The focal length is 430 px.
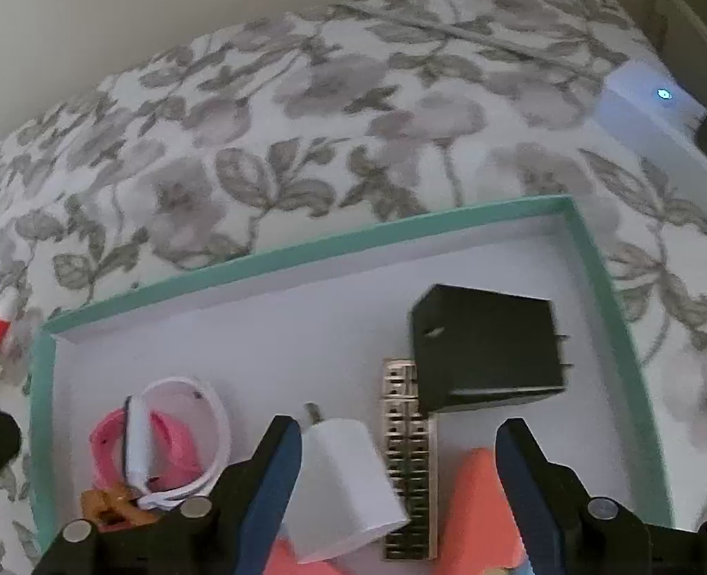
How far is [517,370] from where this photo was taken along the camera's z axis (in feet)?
0.453

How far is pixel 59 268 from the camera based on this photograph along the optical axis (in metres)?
0.258

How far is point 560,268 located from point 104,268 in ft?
0.874

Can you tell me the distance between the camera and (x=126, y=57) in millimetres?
374

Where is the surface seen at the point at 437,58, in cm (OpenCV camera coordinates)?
(5.3, -15.6, 25.6)

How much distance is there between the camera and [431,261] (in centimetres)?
19.6

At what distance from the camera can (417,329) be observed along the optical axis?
158 millimetres

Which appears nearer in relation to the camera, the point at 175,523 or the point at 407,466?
the point at 175,523

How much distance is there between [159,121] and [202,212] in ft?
0.384

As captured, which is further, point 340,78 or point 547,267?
point 340,78

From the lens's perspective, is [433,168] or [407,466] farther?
[433,168]

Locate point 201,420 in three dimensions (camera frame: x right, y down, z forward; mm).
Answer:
(-74, 62, 189)

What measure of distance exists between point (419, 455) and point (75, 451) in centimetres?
19.7

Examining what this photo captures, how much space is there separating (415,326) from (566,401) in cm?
7.3

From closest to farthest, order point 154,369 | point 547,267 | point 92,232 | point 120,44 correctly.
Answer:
point 547,267, point 154,369, point 92,232, point 120,44

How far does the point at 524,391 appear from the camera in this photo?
136 mm

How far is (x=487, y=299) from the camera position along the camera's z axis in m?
0.146

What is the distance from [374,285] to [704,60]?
0.371 metres

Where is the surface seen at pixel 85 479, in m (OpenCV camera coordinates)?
(-0.155, 0.104, 0.190)

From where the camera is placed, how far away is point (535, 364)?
0.141m

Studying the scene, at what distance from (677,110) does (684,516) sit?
21.2 centimetres

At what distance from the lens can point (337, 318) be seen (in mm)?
195

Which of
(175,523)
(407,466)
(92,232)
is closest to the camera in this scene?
(175,523)
